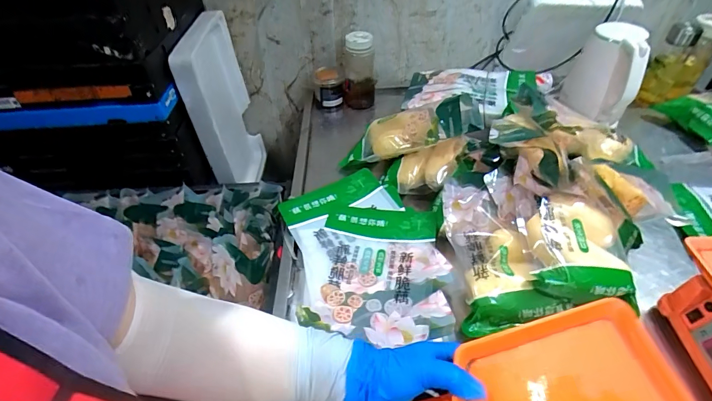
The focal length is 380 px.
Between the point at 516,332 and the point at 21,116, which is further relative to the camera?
the point at 21,116

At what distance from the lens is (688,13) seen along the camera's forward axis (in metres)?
1.041

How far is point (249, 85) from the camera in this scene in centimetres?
113.4

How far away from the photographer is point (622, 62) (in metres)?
0.845

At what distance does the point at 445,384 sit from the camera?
0.338 metres

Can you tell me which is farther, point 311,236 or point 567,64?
point 567,64

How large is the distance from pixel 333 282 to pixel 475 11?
851mm

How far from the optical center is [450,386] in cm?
33.7

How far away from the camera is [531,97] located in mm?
777

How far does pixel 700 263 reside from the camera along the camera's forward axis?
0.524 m

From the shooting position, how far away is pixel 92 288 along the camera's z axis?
0.259 m

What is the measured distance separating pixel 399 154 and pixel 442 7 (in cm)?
49.4

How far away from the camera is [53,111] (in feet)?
2.409

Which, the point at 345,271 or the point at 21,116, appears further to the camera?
the point at 21,116

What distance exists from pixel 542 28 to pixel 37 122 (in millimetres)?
1185

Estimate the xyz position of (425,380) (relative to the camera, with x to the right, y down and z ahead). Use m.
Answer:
(0.063, 0.163, 0.344)

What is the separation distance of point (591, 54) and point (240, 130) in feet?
3.246

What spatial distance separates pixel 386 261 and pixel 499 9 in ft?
2.693

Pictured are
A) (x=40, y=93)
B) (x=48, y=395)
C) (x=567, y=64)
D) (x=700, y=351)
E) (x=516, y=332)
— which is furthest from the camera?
(x=567, y=64)

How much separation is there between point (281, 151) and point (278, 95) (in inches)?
8.15

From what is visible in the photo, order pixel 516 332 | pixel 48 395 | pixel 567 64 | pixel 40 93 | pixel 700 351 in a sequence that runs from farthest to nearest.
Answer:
pixel 567 64 > pixel 40 93 > pixel 700 351 > pixel 516 332 > pixel 48 395

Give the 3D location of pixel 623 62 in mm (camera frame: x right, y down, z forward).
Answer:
(594, -305, 841)

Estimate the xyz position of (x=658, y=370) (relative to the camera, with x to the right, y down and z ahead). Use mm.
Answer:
(289, 162, 362)
